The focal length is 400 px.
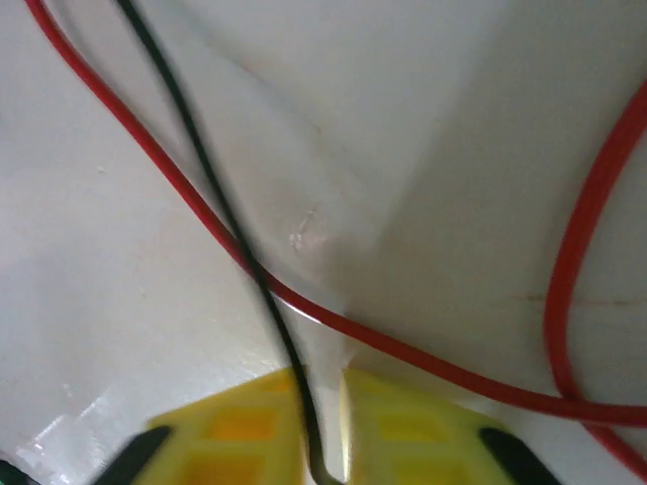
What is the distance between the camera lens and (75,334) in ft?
0.467

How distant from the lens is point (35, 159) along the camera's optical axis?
106 millimetres

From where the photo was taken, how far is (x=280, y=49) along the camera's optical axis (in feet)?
0.209

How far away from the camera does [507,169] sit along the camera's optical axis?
0.057m

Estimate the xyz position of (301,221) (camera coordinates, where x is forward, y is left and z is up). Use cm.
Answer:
(7.7, 0.4, 0.4)

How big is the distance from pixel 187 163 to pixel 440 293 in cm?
5.7

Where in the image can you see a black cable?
[208,173]

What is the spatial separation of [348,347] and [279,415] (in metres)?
0.023

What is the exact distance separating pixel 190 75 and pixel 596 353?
84mm

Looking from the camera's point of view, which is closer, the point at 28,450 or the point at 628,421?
the point at 628,421

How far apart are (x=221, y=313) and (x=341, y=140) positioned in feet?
0.183

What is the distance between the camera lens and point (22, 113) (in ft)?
0.328

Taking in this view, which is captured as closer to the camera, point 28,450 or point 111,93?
point 111,93

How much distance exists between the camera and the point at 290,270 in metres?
0.083

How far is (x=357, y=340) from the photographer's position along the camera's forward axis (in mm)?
84

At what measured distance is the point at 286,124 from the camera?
0.227 ft

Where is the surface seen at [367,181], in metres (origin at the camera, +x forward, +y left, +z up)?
(0.067, -0.008, 0.010)

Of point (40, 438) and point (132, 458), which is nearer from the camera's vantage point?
point (132, 458)
